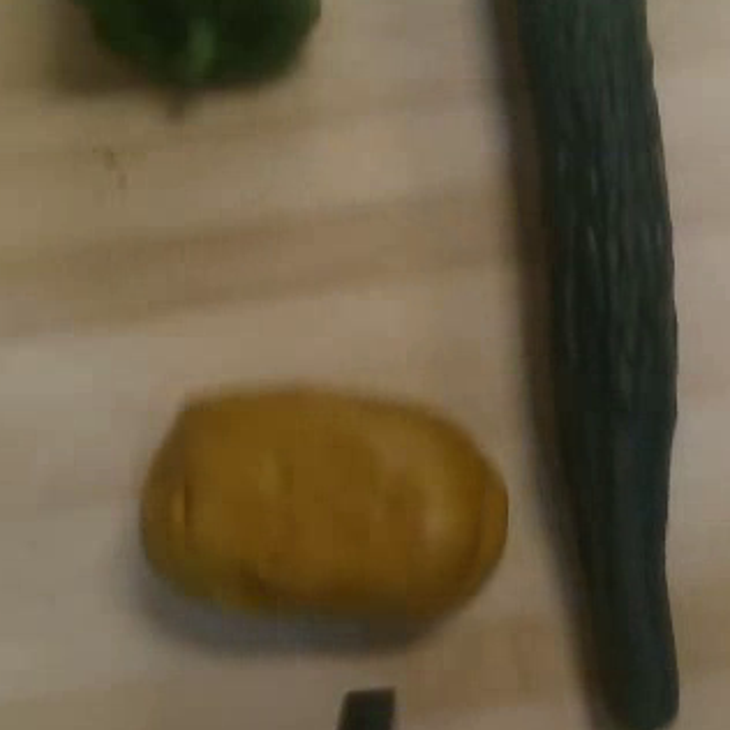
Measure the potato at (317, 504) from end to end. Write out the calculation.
Real size ≈ 9.2 cm
Edge pixels: (144, 486), (507, 524)
Size in the image = √((507 - 144)² + (524 - 486)²) = 365 px
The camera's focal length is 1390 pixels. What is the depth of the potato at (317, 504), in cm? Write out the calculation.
Depth = focal length · real size / size in the image = 1390 · 9.2 / 365 = 35.0 cm
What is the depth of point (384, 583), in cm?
34.3
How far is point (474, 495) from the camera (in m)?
0.349
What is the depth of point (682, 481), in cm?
38.2
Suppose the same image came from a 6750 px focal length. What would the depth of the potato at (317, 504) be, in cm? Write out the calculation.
Depth = focal length · real size / size in the image = 6750 · 9.2 / 365 = 170.1 cm
